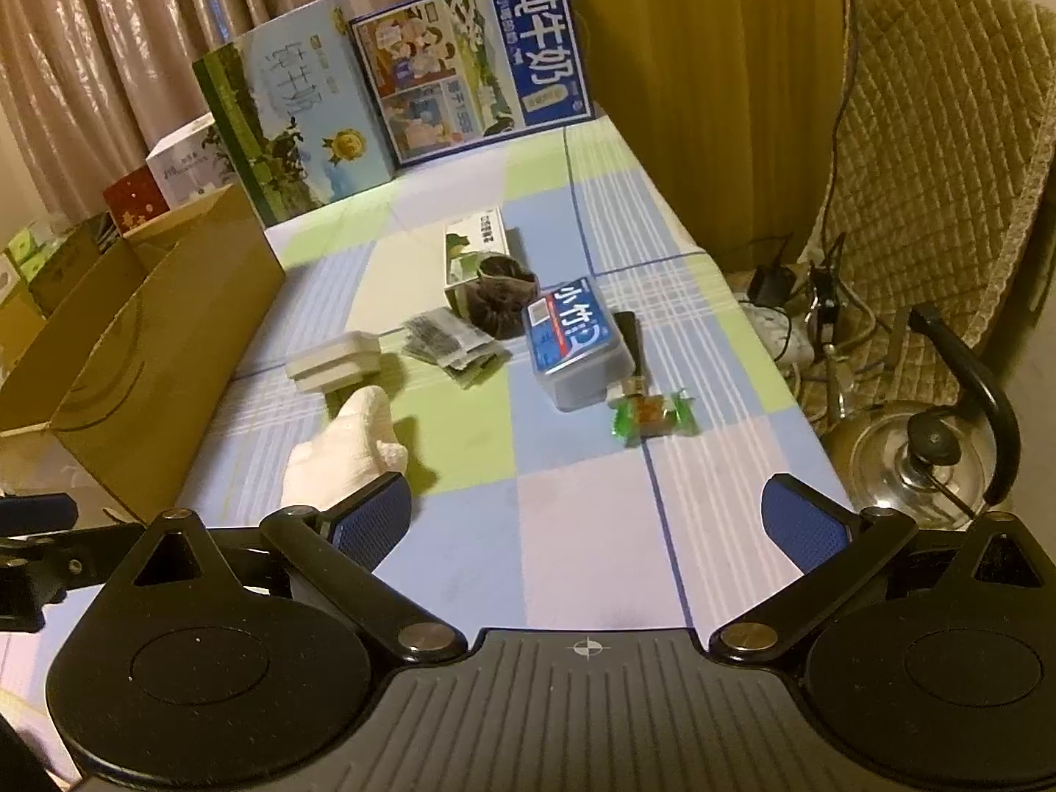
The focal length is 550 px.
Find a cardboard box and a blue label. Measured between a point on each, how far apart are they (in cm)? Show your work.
Cardboard box: at (153, 390), depth: about 33.1 cm
Blue label: at (565, 320), depth: about 34.6 cm
Offset across the image: about 33.1 cm
Depth offset = 34.6 - 33.1 = 1.5 cm
Total distance = sqrt(offset across the image^2 + depth offset^2) = sqrt(33.1^2 + 1.5^2) = 33.1 cm
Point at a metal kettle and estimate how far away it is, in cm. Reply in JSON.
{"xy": [909, 456], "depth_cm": 40.2}
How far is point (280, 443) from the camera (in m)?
0.364
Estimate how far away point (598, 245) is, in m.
0.470
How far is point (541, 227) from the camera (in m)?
0.512
